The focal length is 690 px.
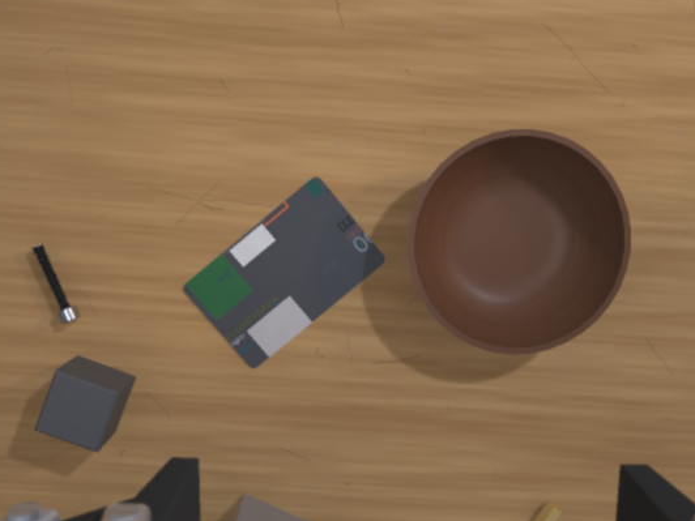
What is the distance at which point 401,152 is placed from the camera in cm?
33.2

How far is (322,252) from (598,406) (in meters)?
0.161

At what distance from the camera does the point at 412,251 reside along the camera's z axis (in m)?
0.309

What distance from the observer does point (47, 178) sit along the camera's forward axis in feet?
1.077

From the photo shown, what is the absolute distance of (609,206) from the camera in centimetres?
31.5

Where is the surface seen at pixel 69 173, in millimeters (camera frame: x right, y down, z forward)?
(-132, -42, 328)

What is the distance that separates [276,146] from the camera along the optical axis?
33.0 centimetres

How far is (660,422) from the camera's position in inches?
13.78

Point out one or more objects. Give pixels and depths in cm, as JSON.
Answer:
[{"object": "bolt", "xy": [55, 285], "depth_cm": 32.7}, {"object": "bowl", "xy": [519, 242], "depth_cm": 33.4}, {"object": "card", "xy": [284, 273], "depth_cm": 33.5}]

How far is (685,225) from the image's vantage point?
0.340m

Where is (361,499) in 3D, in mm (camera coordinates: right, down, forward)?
(7, 122, 349)

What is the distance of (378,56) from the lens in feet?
1.074
